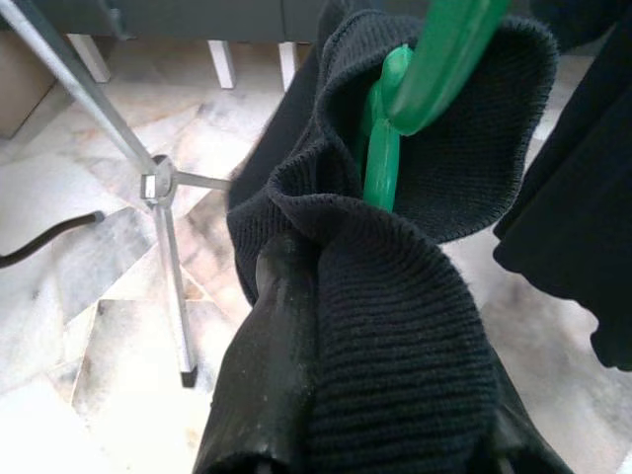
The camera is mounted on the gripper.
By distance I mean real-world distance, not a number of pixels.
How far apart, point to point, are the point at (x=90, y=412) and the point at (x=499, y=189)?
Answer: about 80.2 cm
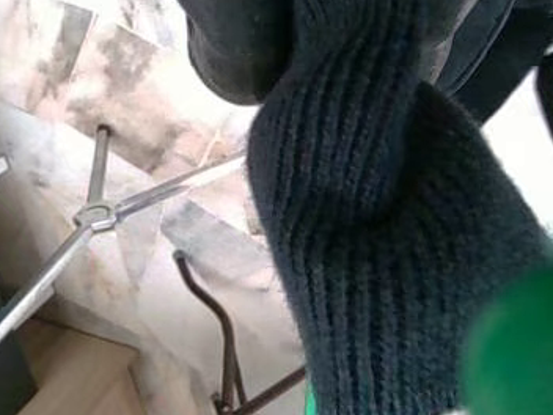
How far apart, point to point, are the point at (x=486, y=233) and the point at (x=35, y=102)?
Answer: about 132.4 cm
